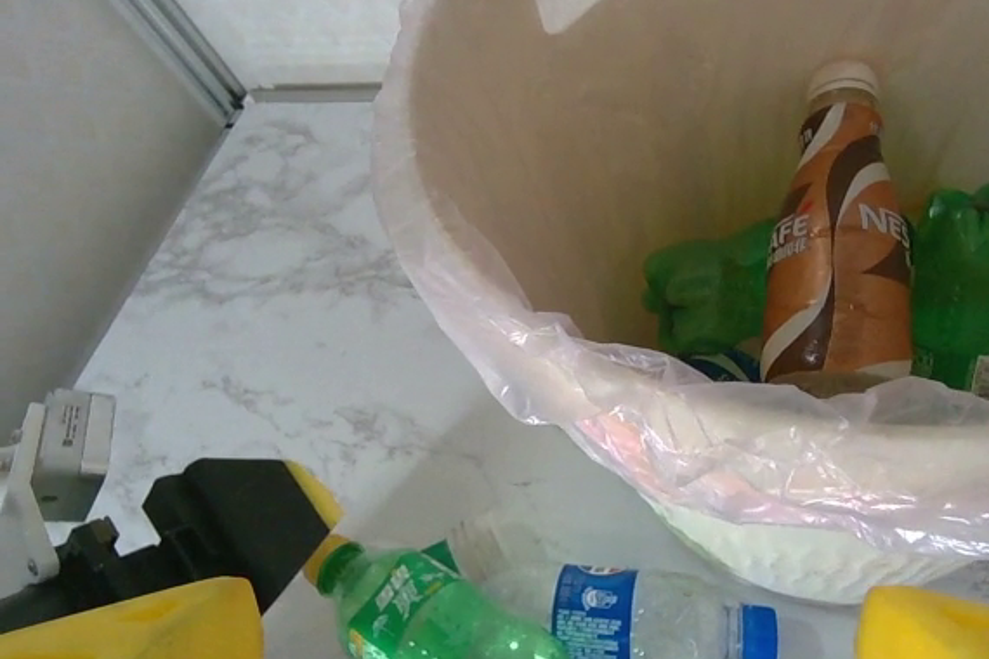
Reading the image from its top edge downward, does the white cap near x=838, y=73 come before the green bottle near x=434, y=640?
yes

Project the centers of the label near x=592, y=609 and the green bottle near x=434, y=640 onto the image's horizontal axis. Which end of the resulting interval, left or right, comes from the green bottle near x=434, y=640?
left

If you cropped inward from the left edge of this photo, which would be cut off first, the green bottle near x=434, y=640 or the white cap near x=838, y=73?
the green bottle

